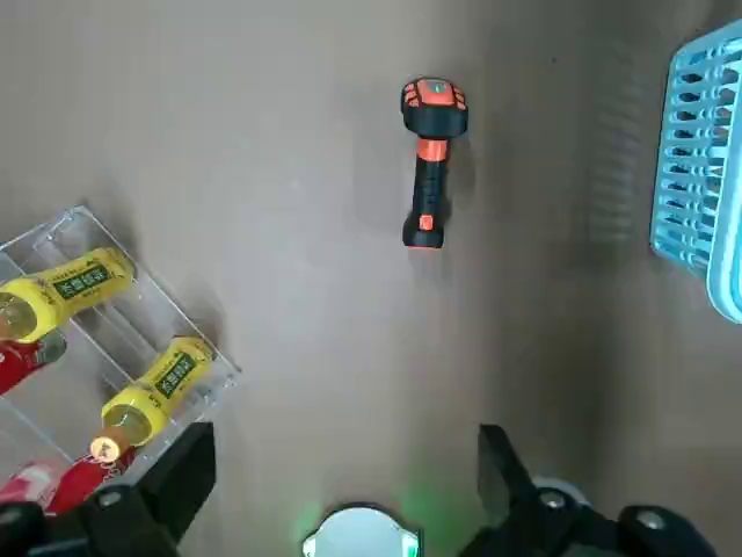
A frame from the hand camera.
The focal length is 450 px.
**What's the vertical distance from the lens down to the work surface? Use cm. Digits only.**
58.7

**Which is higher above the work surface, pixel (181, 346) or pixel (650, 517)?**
pixel (650, 517)

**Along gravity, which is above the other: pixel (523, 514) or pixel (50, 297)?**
pixel (523, 514)

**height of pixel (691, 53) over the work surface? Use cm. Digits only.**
4.0

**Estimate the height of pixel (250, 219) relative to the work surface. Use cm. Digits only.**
0.0

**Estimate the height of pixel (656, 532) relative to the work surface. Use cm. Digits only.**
51.5

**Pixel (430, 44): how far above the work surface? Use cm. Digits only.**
0.0

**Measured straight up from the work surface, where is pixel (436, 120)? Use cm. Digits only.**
9.1

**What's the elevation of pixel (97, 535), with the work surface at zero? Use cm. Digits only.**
51.8

